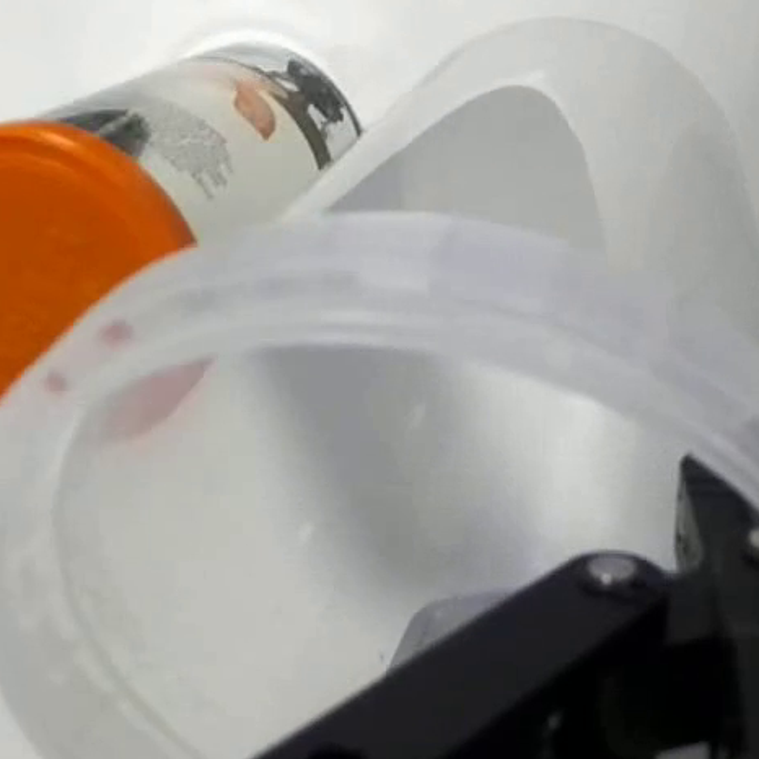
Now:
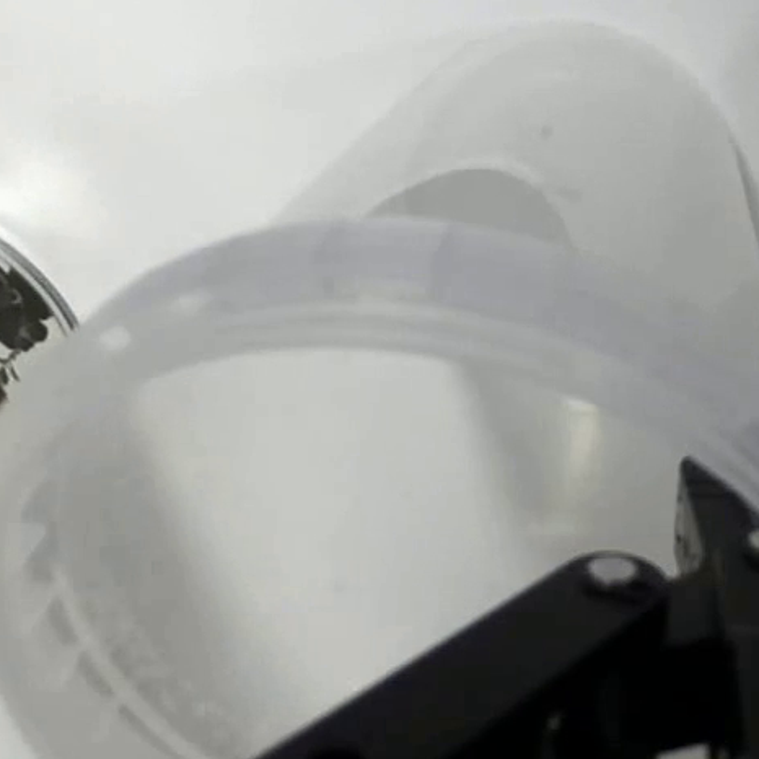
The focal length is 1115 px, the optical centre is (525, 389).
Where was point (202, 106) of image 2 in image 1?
out of view
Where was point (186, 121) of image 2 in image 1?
out of view
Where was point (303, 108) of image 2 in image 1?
out of view
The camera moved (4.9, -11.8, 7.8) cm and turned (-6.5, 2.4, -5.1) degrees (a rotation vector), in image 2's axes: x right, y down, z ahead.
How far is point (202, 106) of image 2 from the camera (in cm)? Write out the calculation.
Same point in image 1: out of view, so can't triangulate
Depth ≈ 23.8 cm
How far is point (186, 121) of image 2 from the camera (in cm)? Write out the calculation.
Same point in image 1: out of view, so can't triangulate
Depth ≈ 24.0 cm
